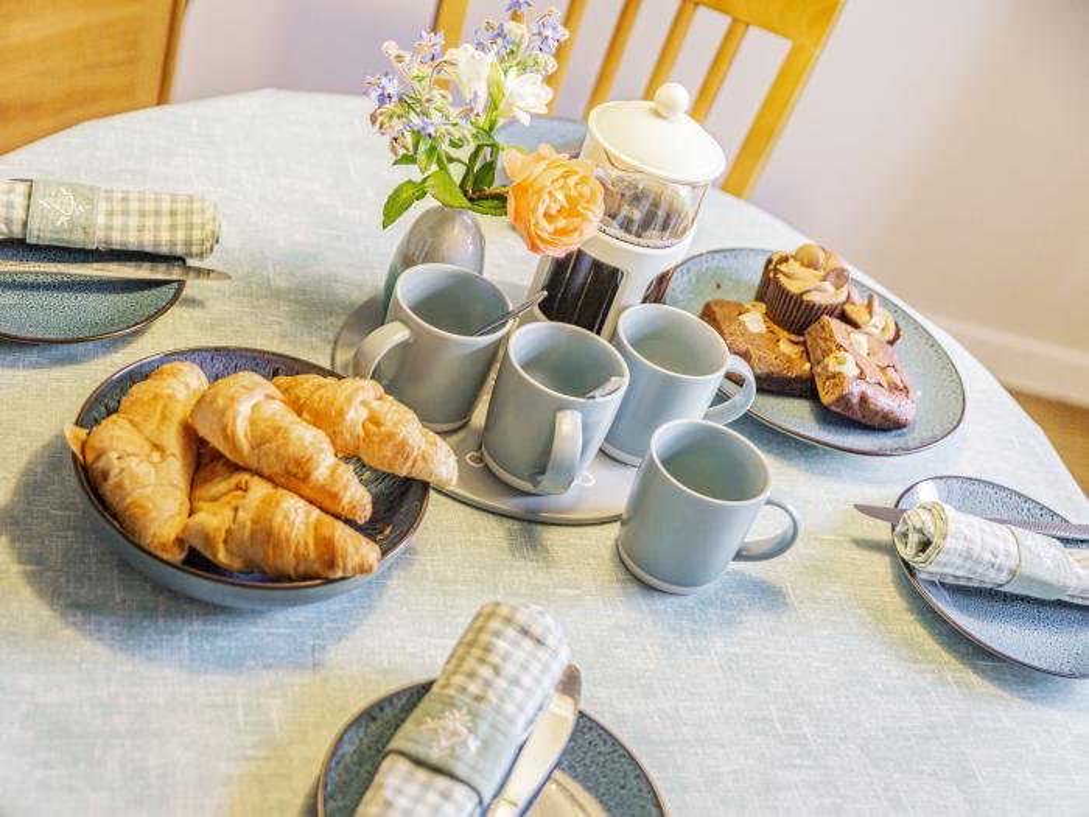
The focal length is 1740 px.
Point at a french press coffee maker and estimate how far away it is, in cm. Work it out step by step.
Pixel: (635, 207)
Endpoints: (579, 326), (685, 92)
Apparent size = sqrt((685 - 579)^2 + (326 - 92)^2) = 257 px
Actual size: about 17.8 cm
Depth = focal length * actual size / apparent size = 1740 * 17.8 / 257 = 120.5 cm
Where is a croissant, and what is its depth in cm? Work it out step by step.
Pixel: (147, 456)
Endpoints: (140, 543), (156, 369)
Apparent size = sqrt((156 - 140)^2 + (543 - 369)^2) = 175 px
Actual size: about 10.0 cm
Depth = focal length * actual size / apparent size = 1740 * 10.0 / 175 = 99.4 cm
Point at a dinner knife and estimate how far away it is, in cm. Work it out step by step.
Pixel: (1016, 523)
Endpoints: (854, 508), (1088, 532)
Apparent size = sqrt((1088 - 854)^2 + (532 - 508)^2) = 235 px
Actual size: about 17.0 cm
Depth = focal length * actual size / apparent size = 1740 * 17.0 / 235 = 125.9 cm
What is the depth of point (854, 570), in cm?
120.9
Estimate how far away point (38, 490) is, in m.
1.045
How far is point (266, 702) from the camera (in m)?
0.981
